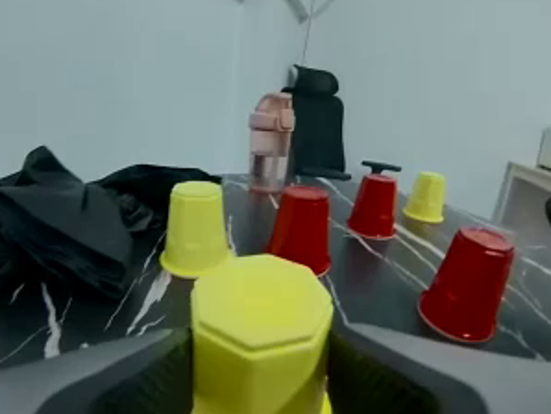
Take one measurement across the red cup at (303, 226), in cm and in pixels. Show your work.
Real span ≈ 5.4 cm
Edge pixels: (276, 219), (328, 234)
Apparent span = √((328 - 276)² + (234 - 219)²) = 54 px
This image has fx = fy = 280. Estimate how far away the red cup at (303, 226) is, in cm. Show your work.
Distance from the camera = focal length × real span / apparent span = 280 × 5.4 / 54 = 28.0 cm
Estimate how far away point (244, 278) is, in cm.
11.0
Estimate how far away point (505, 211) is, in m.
1.424
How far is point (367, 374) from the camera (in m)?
0.077
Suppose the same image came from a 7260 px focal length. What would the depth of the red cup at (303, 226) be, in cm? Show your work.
Distance from the camera = focal length × real span / apparent span = 7260 × 5.4 / 54 = 726.0 cm
